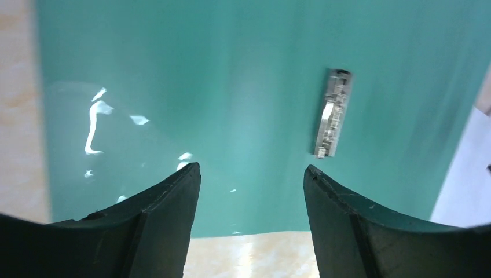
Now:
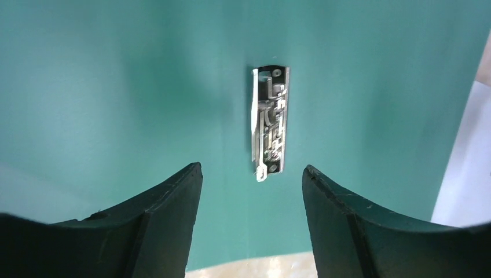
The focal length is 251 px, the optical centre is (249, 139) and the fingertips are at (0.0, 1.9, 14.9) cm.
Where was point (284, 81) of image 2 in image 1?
[347, 83]
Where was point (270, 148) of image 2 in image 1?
[325, 135]
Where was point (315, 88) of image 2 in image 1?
[367, 92]
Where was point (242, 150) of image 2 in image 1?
[306, 134]
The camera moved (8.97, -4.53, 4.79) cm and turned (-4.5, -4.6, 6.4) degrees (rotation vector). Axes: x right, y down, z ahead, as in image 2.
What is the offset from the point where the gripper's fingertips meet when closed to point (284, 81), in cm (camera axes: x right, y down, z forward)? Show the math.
Same point in image 1: (347, 83)
Lens distortion: small
Without the rotation = (347, 83) rotated by (4.5, 4.6, -6.4) degrees = (365, 47)
Shift in x = 365 - 284 = 81 px
Pixels from centre = 365 - 249 = 116 px
Depth = (focal length * move right - pixels from centre * move ahead) / shift = (251 * 8.97 - 116 * 4.79) / 81 = (2251.47 - 555.64) / 81 = 1695.83 / 81 = 20.9 cm
Right of the camera = (x - centre x) * depth / focal length = (284 - 249) * 20.9 / 251 = 2.9 cm
Down from the camera = (y - centre y) * depth / focal length = (81 - 139) * 20.9 / 251 = -4.8 cm
Offset = (right, down, depth) - fingertips = (2.9, -4.8, 20.9) - (0.0, 1.9, 14.9) = (2.9, -6.7, 6.0) cm
Between the fingers? no
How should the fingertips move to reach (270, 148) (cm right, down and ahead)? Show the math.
Same point in image 1: (325, 135)
Lens distortion: small
Without the rotation = (325, 135) rotated by (4.5, 4.6, -6.4) degrees = (346, 105)
Shift in x = 346 - 270 = 76 px
Pixels from centre = 346 - 249 = 97 px
Depth = (focal length * move right - pixels from centre * move ahead) / shift = (251 * 8.97 - 97 * 4.79) / 76 = (2251.47 - 464.63) / 76 = 1786.84 / 76 = 23.5 cm
Right of the camera = (x - centre x) * depth / focal length = (270 - 249) * 23.5 / 251 = 2.0 cm
Down from the camera = (y - centre y) * depth / focal length = (148 - 139) * 23.5 / 251 = 0.8 cm
Offset = (right, down, depth) - fingertips = (2.0, 0.8, 23.5) - (0.0, 1.9, 14.9) = (2.0, -1.1, 8.6) cm
Between the fingers? no
